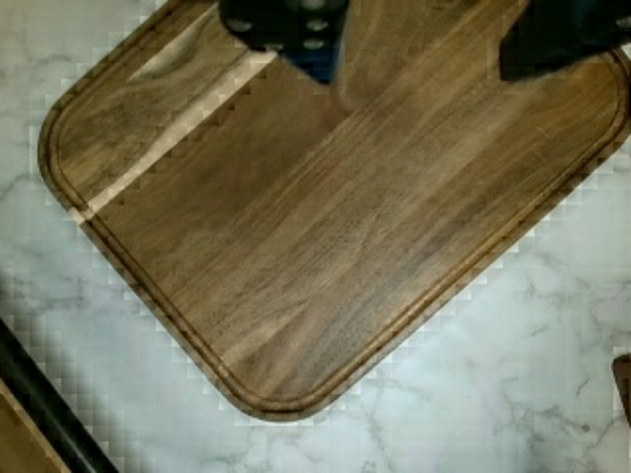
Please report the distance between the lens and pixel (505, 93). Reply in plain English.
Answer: About 459 millimetres from the camera.
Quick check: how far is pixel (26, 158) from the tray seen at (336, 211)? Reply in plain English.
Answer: Looks like 249 millimetres.
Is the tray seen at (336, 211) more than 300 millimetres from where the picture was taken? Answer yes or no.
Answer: Yes.
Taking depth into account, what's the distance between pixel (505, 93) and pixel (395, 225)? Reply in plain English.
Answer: Estimated: 130 millimetres.
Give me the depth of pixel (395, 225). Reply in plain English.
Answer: 449 millimetres, roughly.
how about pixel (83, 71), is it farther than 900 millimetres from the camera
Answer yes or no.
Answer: No.
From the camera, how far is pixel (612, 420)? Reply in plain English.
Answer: 448 millimetres.
